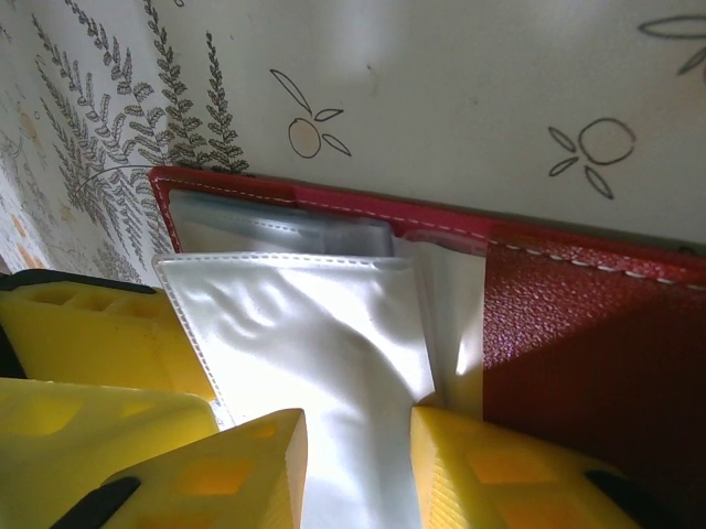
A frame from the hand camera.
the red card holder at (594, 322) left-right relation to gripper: Right.
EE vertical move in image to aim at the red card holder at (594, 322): Up.
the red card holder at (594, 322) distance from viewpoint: 5.9 centimeters.
